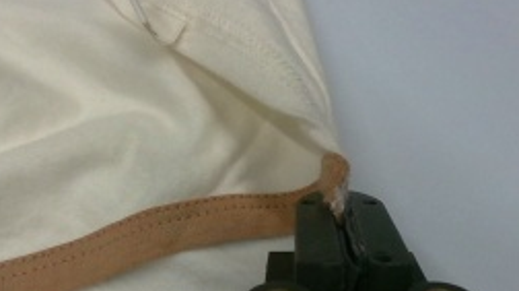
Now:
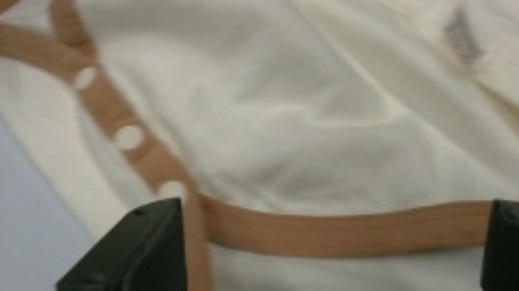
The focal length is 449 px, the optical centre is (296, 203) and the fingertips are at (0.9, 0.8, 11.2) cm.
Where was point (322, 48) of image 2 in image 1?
out of view
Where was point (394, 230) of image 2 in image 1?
[87, 257]
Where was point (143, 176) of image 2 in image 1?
out of view
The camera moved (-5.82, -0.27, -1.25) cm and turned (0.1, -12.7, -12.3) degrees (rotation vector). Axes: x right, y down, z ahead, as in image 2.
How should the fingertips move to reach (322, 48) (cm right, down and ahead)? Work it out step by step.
Same point in image 1: out of view, so can't triangulate
Depth by eye ≈ 14.8 cm
Right of the camera = (x - centre x) · depth / focal length = (322 - 296) · 14.8 / 449 = 0.9 cm
Down from the camera = (y - centre y) · depth / focal length = (48 - 203) · 14.8 / 449 = -5.1 cm
From the fingertips = (right, down, depth) - fingertips = (0.9, -5.1, 14.8) - (0.9, 0.8, 11.2) = (0.0, -5.9, 3.6) cm
Between the fingers? no
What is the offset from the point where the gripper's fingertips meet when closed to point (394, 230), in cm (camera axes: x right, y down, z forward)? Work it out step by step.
Same point in image 1: (87, 257)
Lens distortion: small
With the camera's turn undone = (87, 257) rotated by (-0.1, 12.7, 12.3) degrees = (192, 222)
Shift in x = 192 - 394 = -202 px
Pixels from centre = 192 - 296 = -104 px
Depth = (focal length · move right - pixels from centre · move ahead) / shift = (449 · (-5.82) - (-104) · (-1.25)) / (-202) = (-2613.18 - 130) / (-202) = -2743.18 / (-202) = 13.6 cm
Right of the camera = (x - centre x) · depth / focal length = (394 - 296) · 13.6 / 449 = 3.0 cm
Down from the camera = (y - centre y) · depth / focal length = (230 - 203) · 13.6 / 449 = 0.8 cm
From the fingertips = (right, down, depth) - fingertips = (3.0, 0.8, 13.6) - (0.9, 0.8, 11.2) = (2.1, 0.0, 2.4) cm
Between the fingers? no
